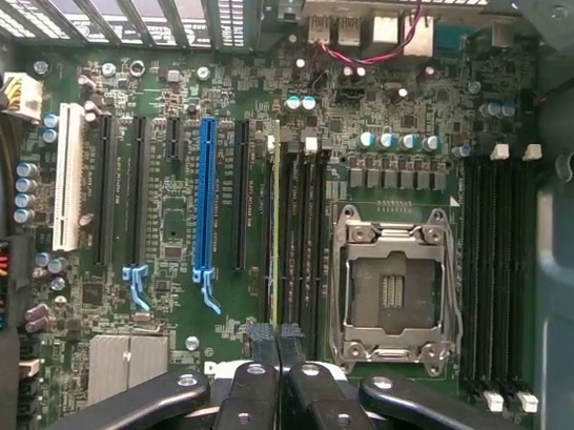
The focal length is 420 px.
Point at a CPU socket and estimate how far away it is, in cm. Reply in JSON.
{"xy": [391, 283], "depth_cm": 25.4}
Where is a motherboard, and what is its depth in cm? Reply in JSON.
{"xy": [213, 193], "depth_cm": 25.4}
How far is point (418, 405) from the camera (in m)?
0.081
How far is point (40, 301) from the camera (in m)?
0.251
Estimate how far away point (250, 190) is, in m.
0.256
